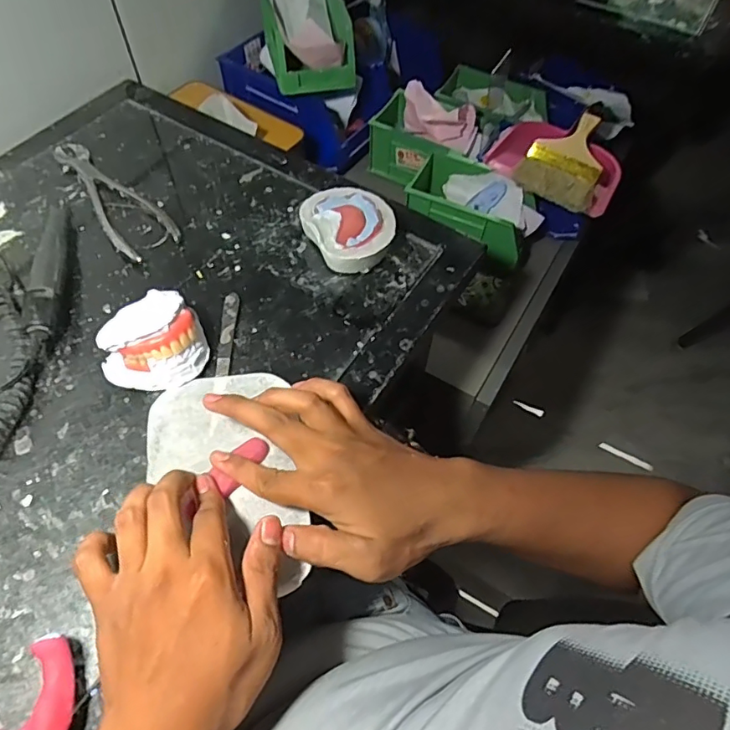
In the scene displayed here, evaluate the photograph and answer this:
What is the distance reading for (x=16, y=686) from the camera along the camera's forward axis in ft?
1.035

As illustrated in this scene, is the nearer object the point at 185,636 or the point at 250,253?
the point at 185,636

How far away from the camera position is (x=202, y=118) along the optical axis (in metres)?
0.610

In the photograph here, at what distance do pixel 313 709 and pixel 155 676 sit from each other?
0.102 m

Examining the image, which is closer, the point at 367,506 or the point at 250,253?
the point at 367,506

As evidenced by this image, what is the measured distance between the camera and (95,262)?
1.620ft

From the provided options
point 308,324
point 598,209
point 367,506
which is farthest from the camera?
point 598,209

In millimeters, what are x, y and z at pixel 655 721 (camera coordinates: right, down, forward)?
(118, 145, 214)

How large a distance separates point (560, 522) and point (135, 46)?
74.3cm

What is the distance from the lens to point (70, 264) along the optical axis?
47.2cm

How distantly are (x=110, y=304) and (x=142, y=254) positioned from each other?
62mm

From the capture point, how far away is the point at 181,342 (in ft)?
1.318

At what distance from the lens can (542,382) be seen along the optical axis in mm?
1190

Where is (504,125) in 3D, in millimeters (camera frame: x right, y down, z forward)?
(201, -346, 757)

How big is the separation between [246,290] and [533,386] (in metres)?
0.872

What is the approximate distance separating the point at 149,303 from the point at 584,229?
119.3cm

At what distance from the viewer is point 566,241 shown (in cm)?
73.1

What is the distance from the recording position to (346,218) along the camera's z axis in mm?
486

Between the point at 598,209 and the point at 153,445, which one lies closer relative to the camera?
the point at 153,445

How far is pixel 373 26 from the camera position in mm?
813

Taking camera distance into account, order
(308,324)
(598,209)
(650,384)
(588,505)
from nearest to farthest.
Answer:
(588,505), (308,324), (598,209), (650,384)

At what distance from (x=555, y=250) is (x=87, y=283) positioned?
1.911 feet

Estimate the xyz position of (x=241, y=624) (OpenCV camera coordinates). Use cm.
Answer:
(-6.9, 14.4, 29.2)
